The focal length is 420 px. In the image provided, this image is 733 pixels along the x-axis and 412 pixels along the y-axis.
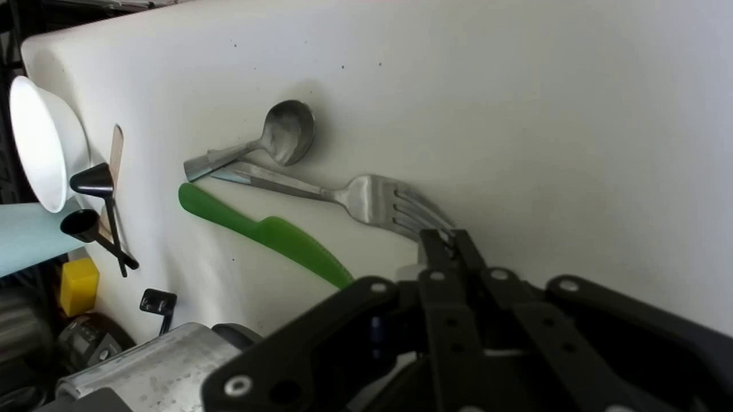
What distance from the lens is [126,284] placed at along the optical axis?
0.454 meters

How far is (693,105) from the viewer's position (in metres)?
0.126

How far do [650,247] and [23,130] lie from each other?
0.574 metres

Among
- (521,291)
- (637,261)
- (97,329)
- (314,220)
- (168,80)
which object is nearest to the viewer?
(521,291)

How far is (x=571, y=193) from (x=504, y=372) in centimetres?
8.7

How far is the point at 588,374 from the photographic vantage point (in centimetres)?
7.8

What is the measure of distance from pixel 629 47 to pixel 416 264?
114 mm

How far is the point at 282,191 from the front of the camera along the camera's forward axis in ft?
0.812

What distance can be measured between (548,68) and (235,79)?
184mm

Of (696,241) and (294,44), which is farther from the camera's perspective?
(294,44)

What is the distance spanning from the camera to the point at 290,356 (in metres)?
0.092

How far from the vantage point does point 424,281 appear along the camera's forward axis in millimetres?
125

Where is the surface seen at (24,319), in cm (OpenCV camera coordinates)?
(-46.0, 14.7, 56.2)

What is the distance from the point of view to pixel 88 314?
51.6 centimetres

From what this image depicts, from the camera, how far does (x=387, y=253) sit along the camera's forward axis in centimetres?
21.1

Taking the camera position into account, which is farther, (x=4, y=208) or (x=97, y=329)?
(x=97, y=329)

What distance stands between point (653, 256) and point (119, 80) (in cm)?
39.5

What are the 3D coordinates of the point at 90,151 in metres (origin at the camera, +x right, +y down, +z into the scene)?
(-0.286, -0.059, 0.432)

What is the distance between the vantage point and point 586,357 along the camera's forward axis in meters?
0.085

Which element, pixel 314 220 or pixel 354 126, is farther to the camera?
pixel 314 220

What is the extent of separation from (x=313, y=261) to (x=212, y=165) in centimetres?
10.6

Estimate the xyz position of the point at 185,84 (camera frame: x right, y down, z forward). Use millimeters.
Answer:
(-129, -87, 294)

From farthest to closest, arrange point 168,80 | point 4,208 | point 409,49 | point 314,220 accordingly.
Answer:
point 4,208
point 168,80
point 314,220
point 409,49
